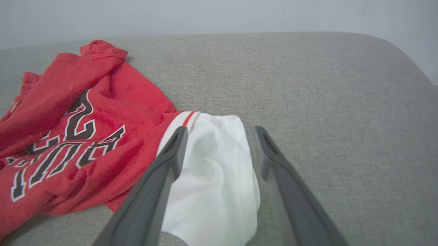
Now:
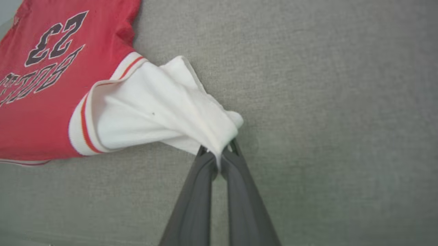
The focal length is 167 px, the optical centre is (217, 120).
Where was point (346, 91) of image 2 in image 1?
out of view
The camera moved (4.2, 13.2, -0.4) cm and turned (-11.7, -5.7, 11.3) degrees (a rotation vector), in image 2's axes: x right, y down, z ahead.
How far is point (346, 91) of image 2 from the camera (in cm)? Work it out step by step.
In image 1: out of view, so can't triangulate
Estimated depth ≈ 12.0 cm
